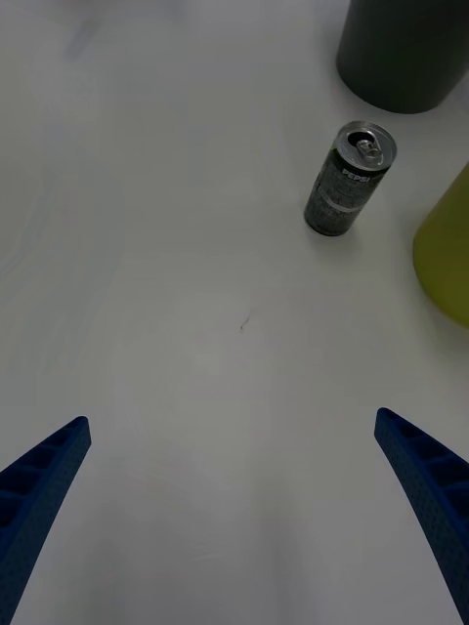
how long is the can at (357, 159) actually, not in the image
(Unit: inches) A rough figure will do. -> about 4 in
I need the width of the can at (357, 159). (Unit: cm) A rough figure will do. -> about 5 cm
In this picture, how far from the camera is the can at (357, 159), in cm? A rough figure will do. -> about 31 cm
